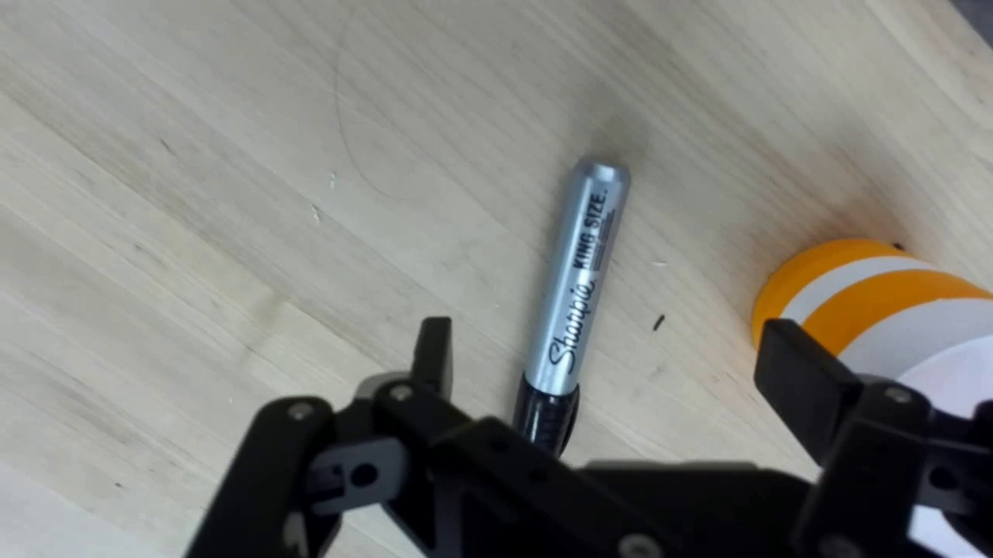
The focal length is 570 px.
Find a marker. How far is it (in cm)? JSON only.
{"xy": [546, 409], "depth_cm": 22.9}
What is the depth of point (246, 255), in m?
0.232
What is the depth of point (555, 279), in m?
0.210
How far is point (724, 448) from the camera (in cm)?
25.1
